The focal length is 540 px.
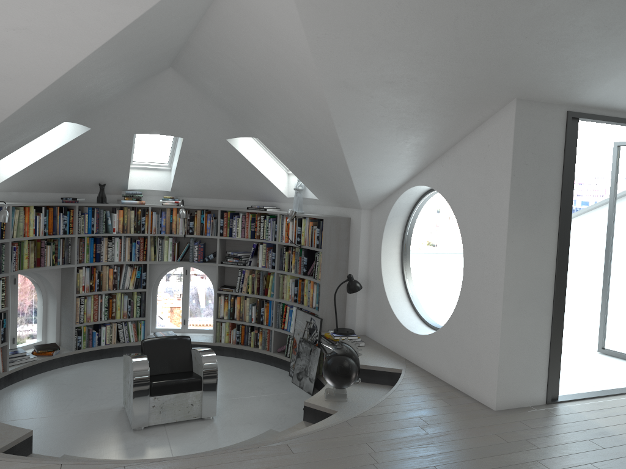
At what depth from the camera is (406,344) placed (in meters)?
5.53

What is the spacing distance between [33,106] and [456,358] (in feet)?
12.8

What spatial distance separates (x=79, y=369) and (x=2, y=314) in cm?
122

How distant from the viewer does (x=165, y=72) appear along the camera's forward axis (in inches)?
221

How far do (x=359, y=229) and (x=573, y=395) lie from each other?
273 cm

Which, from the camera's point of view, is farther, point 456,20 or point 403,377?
point 403,377

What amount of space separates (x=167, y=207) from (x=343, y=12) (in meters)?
5.27

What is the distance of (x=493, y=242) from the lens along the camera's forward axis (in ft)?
14.3

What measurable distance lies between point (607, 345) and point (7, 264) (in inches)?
969

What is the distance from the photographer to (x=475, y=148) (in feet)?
15.1

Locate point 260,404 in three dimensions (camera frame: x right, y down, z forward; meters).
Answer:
(-0.57, 2.03, 5.91)

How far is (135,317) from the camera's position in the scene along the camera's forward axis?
291 inches

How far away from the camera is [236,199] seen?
7.74m

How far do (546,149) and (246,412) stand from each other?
12.8 feet

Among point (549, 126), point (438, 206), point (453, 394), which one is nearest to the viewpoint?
point (549, 126)

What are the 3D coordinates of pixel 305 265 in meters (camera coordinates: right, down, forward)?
(-0.09, 0.59, 6.82)

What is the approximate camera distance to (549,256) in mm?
4384

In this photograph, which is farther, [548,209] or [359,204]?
[359,204]

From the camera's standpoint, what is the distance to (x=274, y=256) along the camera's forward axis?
724 centimetres

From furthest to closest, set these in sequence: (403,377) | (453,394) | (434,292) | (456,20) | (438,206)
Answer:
(438,206) → (434,292) → (403,377) → (453,394) → (456,20)

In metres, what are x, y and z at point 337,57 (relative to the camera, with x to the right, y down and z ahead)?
(0.15, -1.02, 3.43)

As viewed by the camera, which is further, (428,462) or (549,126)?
(549,126)

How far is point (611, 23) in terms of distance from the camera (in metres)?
3.39
